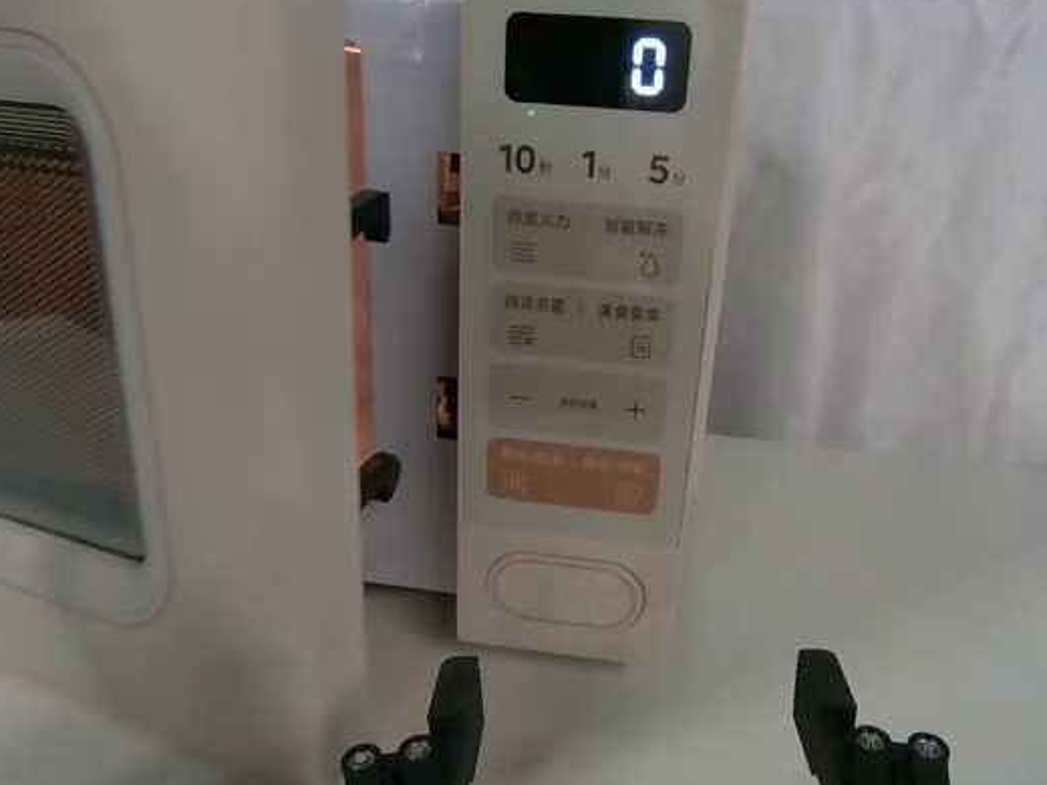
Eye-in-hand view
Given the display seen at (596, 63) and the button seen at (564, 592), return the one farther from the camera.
The button
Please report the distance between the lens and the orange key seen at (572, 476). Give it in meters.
0.269 meters
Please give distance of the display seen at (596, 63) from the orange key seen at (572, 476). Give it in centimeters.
12.9 centimeters
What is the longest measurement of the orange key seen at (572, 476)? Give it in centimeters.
5.9 centimeters
